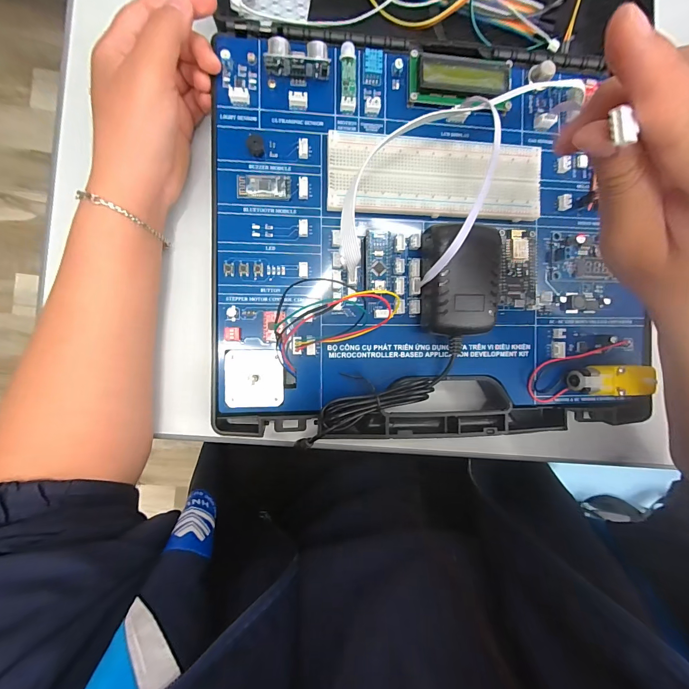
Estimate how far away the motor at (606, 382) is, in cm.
26.9
